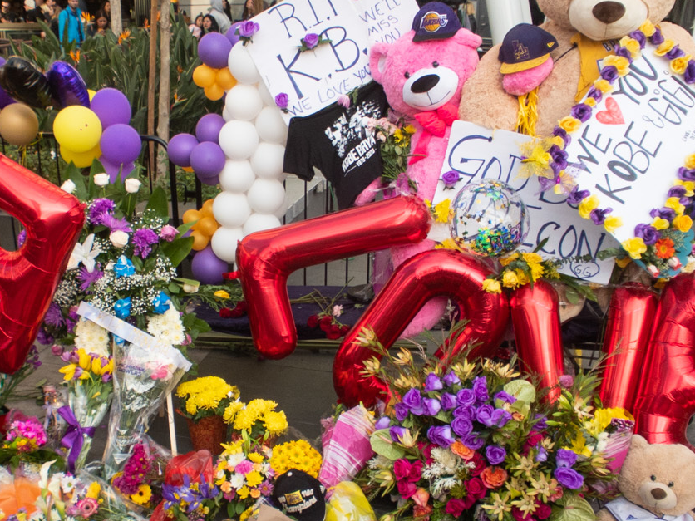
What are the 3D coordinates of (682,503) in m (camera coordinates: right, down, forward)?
(1.27, 0.94, 3.30)

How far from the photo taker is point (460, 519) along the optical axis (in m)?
3.51

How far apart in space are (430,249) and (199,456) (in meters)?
1.48

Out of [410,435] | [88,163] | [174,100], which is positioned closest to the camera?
[410,435]

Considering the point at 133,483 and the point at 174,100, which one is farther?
the point at 174,100

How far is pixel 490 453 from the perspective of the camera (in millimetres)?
3363

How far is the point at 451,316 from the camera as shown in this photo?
4556 millimetres

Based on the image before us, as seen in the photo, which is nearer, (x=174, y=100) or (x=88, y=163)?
(x=88, y=163)

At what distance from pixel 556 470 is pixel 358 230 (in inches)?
58.1

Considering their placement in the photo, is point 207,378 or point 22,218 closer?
point 22,218

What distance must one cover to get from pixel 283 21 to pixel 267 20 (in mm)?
89

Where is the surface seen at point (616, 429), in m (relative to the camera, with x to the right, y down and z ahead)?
(1.12, 0.72, 3.65)

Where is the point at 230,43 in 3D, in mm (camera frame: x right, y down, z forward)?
(-670, -1202, 4868)

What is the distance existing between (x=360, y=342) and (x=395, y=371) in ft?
1.06

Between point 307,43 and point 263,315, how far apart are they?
142 centimetres

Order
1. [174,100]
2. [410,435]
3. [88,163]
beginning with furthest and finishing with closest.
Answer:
[174,100]
[88,163]
[410,435]

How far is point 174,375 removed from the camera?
3879 mm

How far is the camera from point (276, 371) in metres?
5.65

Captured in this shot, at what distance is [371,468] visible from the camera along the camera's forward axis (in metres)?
3.76

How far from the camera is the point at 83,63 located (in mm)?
9227

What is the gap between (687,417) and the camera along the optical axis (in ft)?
12.8

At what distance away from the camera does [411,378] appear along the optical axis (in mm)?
3645

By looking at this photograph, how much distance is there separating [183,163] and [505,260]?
82.1 inches
